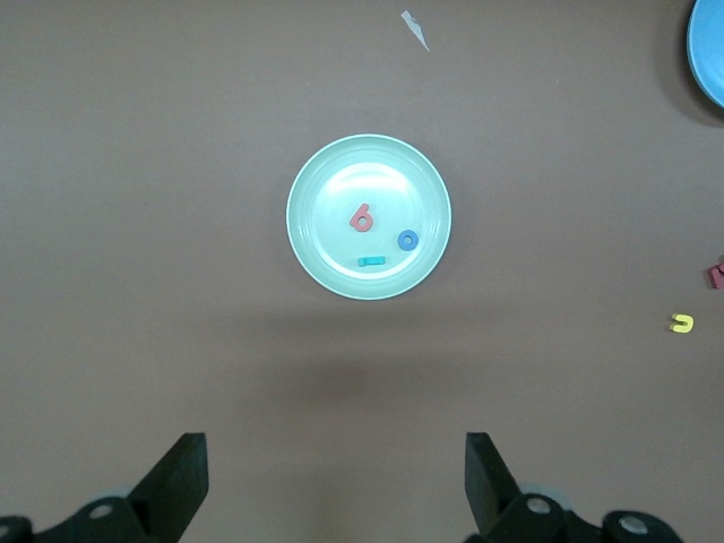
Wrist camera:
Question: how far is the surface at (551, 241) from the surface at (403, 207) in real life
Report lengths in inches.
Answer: 7.6 inches

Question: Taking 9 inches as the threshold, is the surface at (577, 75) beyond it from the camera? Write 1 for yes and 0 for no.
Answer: 1

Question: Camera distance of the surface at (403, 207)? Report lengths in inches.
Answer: 21.3 inches

